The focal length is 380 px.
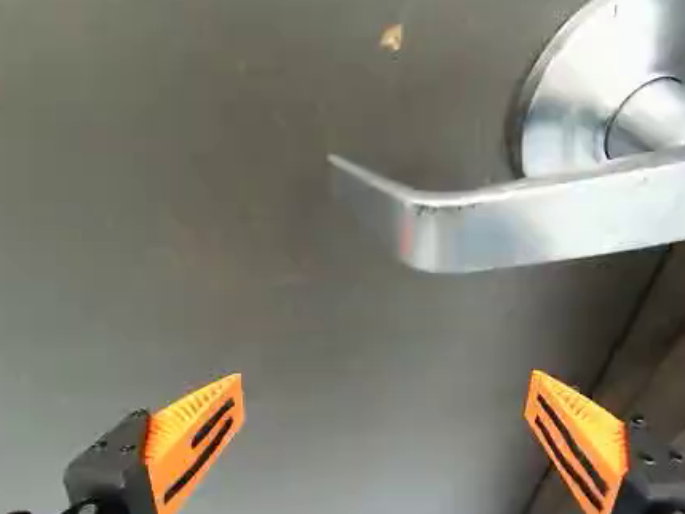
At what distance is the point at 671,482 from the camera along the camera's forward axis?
0.10 m

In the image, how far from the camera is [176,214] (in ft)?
0.76

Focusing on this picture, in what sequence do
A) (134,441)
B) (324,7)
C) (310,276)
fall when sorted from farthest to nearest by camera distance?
(310,276) → (324,7) → (134,441)

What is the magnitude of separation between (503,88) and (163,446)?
0.23 metres

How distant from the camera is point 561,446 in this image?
0.450ft

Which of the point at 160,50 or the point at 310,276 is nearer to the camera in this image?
the point at 160,50

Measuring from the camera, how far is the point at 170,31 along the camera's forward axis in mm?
189

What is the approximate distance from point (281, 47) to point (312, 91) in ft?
0.08

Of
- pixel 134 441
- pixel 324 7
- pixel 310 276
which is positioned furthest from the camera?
pixel 310 276

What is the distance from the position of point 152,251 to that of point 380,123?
154 mm

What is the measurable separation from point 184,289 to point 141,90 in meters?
0.12

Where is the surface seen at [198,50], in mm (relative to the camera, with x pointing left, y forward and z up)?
(66, 195, 96)

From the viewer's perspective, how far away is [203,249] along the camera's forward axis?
0.797 feet

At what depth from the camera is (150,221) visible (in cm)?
23.1

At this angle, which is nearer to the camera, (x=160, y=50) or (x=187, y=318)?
(x=160, y=50)

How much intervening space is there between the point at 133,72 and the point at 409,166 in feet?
0.47

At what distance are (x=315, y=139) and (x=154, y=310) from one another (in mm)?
154

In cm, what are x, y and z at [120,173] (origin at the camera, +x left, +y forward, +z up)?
(11.7, 21.8, 4.3)

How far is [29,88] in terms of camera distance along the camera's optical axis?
19.1 centimetres

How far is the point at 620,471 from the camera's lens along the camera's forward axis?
10.3 cm

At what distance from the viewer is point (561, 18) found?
0.648 ft

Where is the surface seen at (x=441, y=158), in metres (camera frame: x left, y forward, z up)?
(-0.059, 0.226, 0.057)
